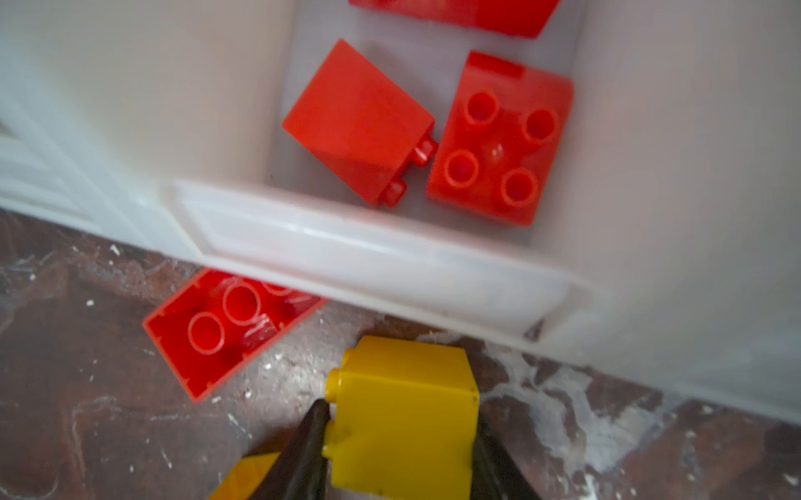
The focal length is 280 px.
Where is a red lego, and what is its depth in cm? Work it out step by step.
Position in the image: (360, 123)
Edges: (310, 82), (408, 166)
Apparent span = √((408 − 310)² + (166 − 82)²) = 129 px
Actual span ≈ 4.0 cm
Distance = focal length × actual span ÷ apparent span = 280 × 4.0 ÷ 129 = 8.7 cm
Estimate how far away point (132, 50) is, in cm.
5.3
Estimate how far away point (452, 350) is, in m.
0.099
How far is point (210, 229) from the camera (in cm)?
7.1
